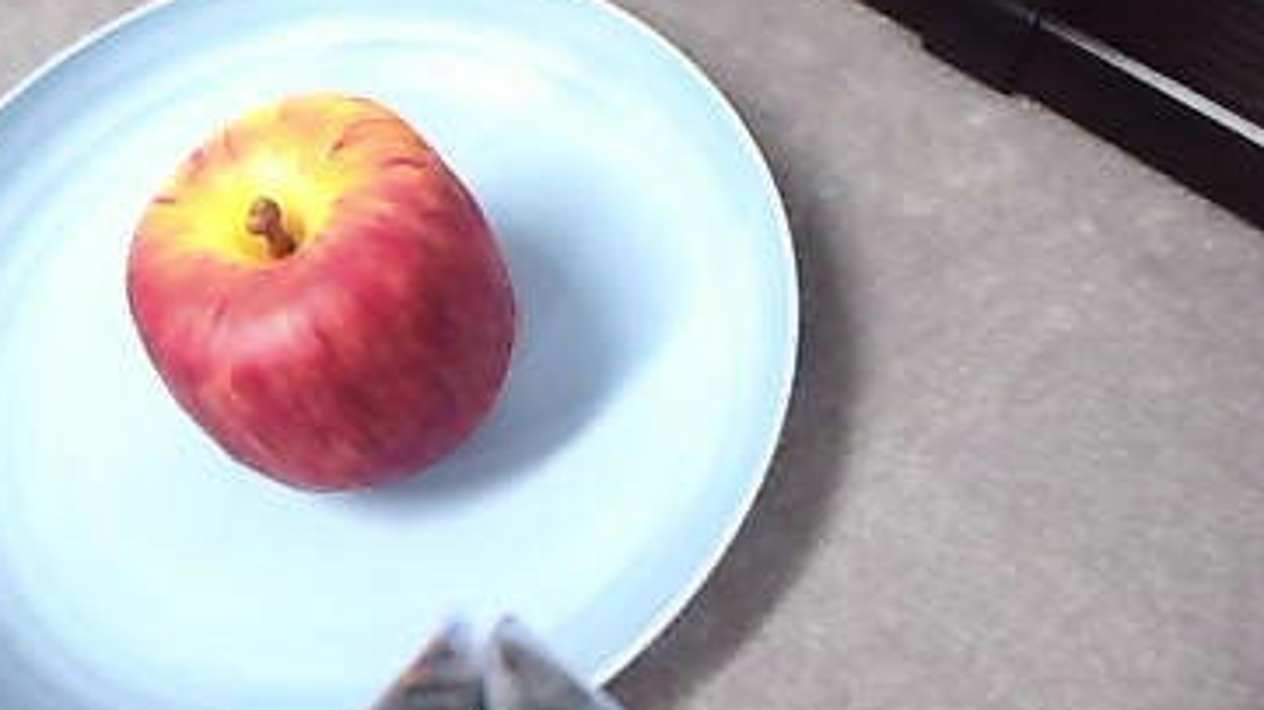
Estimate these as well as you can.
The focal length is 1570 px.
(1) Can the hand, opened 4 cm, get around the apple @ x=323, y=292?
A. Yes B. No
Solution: B. No
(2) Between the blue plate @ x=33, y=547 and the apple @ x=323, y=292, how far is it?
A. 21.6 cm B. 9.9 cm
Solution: B. 9.9 cm
